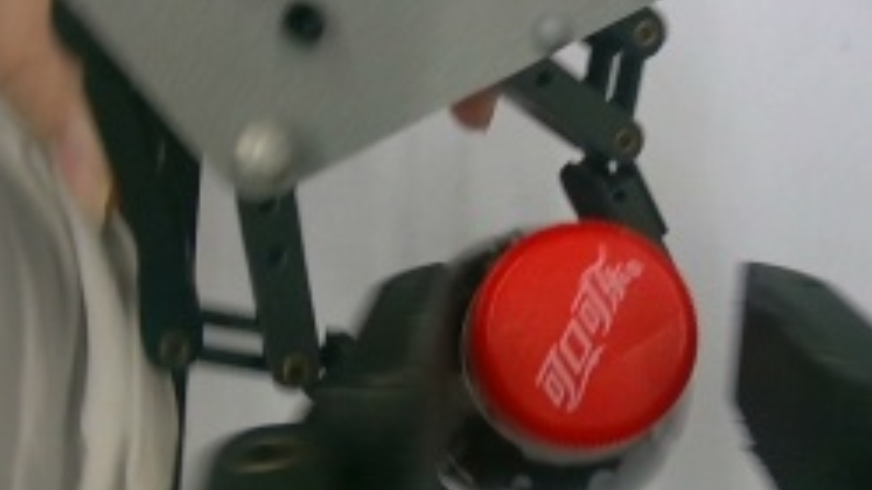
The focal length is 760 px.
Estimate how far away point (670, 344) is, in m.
0.107
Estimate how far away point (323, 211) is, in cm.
30.1
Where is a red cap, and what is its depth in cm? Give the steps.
Location: (579, 337)
Opposite edges: (583, 222), (583, 456)
Size in pixels = 456 - 222 = 234 px
Actual size ≈ 3.3 cm
Distance from the camera = focal length * actual size / size in pixels = 760 * 3.3 / 234 = 10.7 cm
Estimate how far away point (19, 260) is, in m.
0.298
